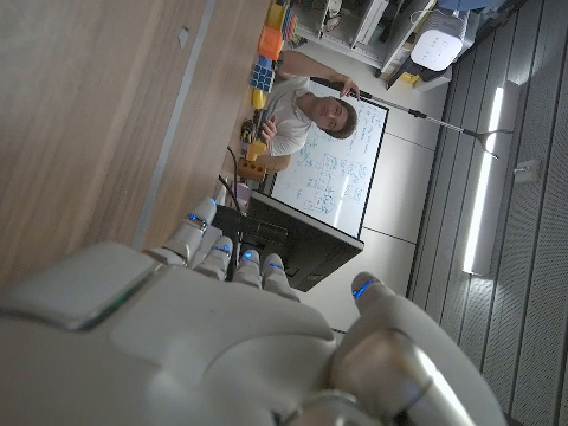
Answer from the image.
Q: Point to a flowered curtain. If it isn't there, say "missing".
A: missing
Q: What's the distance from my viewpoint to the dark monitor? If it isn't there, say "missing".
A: Roughly 0.9 metres
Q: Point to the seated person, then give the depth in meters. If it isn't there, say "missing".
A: [311, 118], 1.5 metres
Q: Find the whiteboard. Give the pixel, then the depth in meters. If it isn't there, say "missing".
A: [340, 166], 2.1 metres
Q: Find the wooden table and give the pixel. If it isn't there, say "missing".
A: [57, 107]
